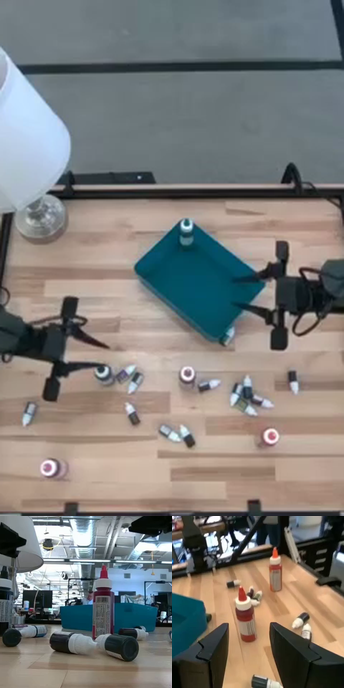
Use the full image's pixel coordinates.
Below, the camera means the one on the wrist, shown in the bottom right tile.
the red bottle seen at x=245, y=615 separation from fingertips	165 millimetres
